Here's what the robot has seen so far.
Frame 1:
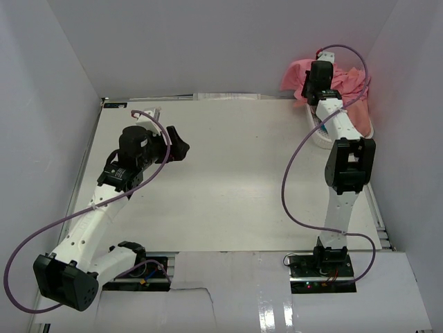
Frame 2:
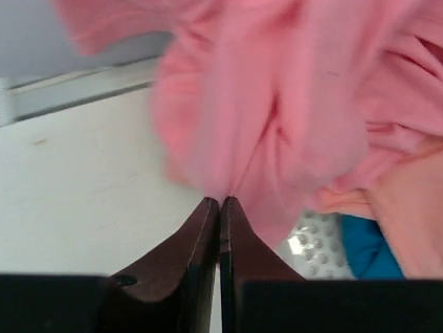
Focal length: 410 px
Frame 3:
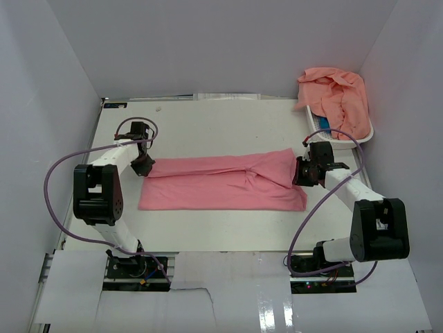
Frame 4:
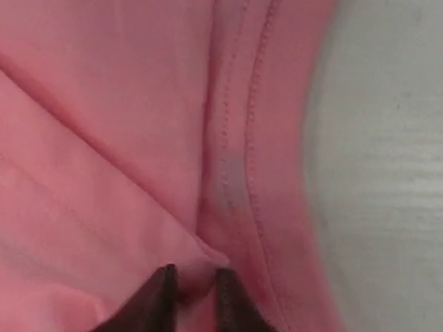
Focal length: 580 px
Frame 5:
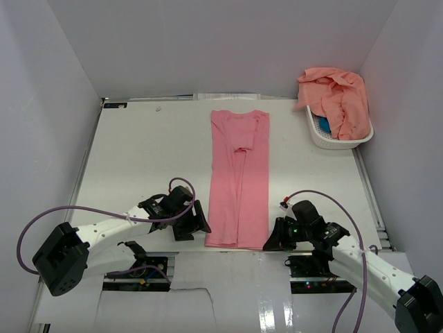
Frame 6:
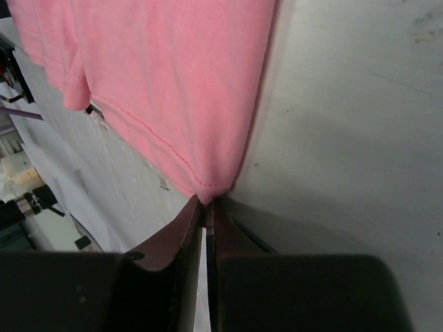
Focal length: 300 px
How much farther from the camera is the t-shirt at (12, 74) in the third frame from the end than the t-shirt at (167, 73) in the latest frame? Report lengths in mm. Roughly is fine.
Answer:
50
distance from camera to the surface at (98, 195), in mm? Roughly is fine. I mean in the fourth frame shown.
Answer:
165
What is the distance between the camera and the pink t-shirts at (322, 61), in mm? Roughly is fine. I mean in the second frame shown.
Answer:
172
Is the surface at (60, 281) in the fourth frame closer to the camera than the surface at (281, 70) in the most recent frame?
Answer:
no
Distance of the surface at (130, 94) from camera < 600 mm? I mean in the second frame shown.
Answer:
yes
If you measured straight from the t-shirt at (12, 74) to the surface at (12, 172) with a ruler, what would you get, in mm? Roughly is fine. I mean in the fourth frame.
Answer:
28
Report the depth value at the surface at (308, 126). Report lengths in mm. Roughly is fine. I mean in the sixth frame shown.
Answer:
85
